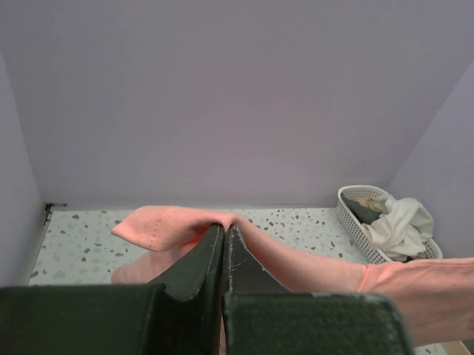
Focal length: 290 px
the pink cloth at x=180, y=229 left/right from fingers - 0.024 m left
